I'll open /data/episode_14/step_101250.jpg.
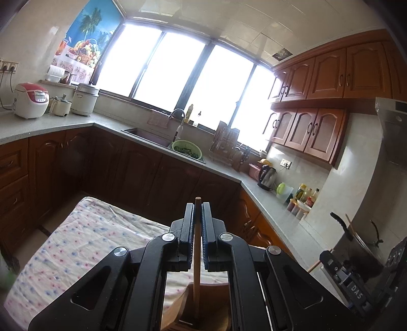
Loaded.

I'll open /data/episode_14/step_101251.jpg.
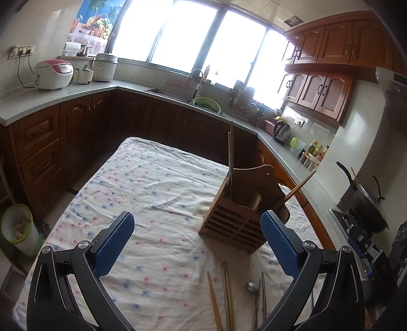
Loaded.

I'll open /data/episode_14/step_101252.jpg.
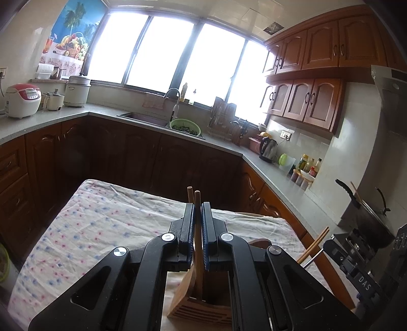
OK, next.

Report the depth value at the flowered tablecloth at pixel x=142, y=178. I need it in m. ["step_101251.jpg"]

0.41 metres.

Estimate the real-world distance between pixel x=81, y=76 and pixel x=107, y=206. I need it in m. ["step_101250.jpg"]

Looks like 1.90 metres.

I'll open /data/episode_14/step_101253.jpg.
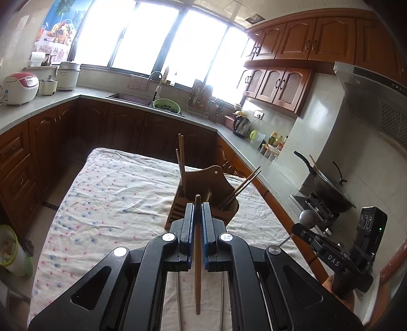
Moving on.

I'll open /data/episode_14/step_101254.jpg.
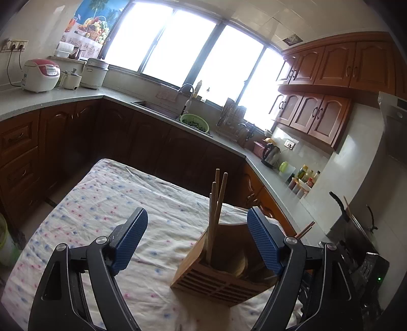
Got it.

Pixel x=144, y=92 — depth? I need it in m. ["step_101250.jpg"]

Pixel x=144, y=92 sits about 1.80 metres away.

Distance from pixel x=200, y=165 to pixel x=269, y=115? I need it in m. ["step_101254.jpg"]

1.12 metres

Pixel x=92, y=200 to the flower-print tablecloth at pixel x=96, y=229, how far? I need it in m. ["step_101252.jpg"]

My estimate is 0.10 metres.

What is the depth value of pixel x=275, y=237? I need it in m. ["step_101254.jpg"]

Pixel x=275, y=237 sits about 0.08 metres away.

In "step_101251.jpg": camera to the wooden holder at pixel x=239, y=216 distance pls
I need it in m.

Approximately 0.28 metres.

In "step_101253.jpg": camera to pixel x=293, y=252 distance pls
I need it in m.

Its depth is about 0.43 metres.

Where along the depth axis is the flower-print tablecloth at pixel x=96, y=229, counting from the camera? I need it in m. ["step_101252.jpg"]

I'd say 0.28 metres.

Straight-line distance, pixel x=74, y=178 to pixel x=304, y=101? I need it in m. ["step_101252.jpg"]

Looks like 2.11 metres.

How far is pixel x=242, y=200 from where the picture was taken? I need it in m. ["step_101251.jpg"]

Roughly 0.32 metres from the viewpoint.

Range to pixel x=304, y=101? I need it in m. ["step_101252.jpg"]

Close to 0.96 metres.

